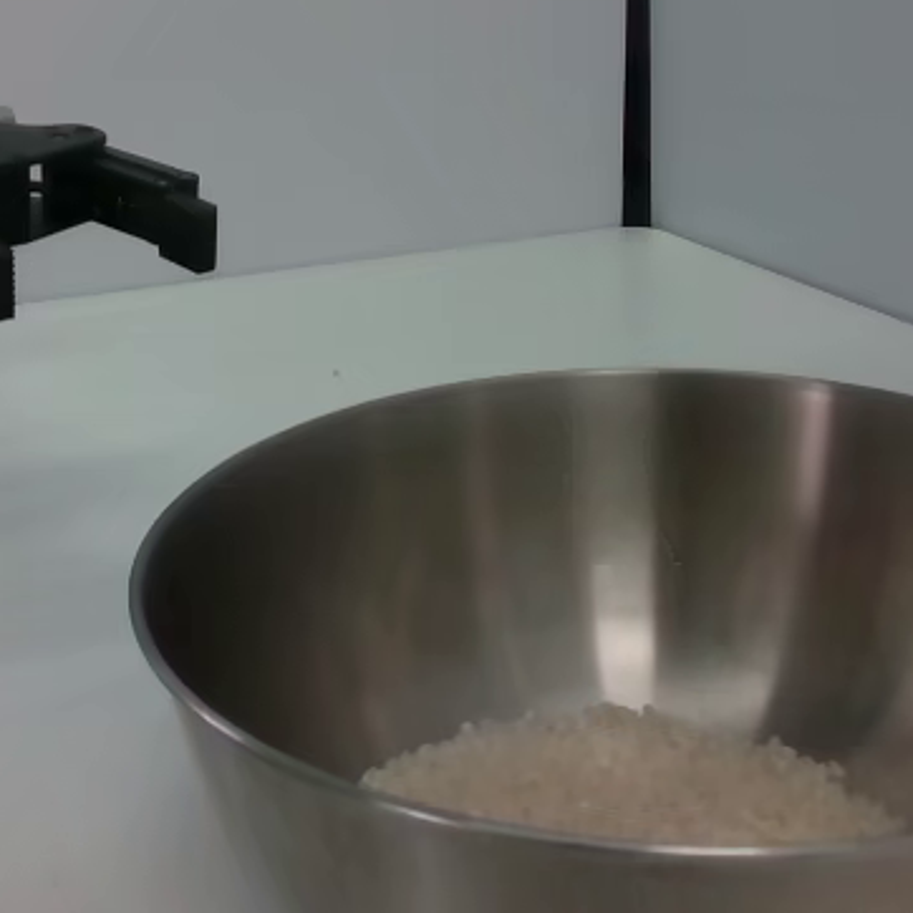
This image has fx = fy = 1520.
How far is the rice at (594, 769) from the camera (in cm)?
39.1
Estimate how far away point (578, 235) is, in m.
0.973
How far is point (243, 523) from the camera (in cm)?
39.6
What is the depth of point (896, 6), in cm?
75.6
